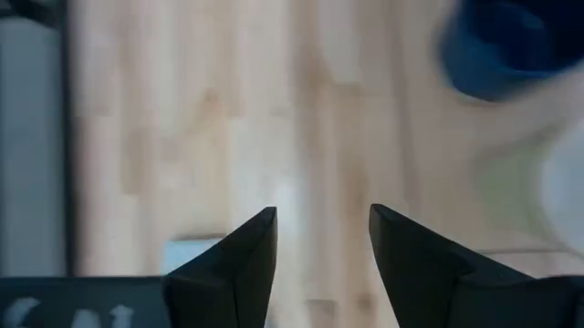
[request] How much up-down offset separates the navy mug near [511, 46] from the TCP's approach line in the tool frame? Tell me briefly.
[reply] Around 2.8 inches up, I think.
[request] Would the gripper still be short of the navy mug near [511, 46] after advancing 5.4 inches in the direction it points? Yes or no?
[reply] yes
[request] How big is the gap between the gripper tips and the white mug near [560, 183]? Tell me briefly.
[reply] That's about 11.6 inches.
[request] How far must I translate sideways so my jaws align with the navy mug near [511, 46]? Tell me briefly.
[reply] Something like 8.7 inches right.
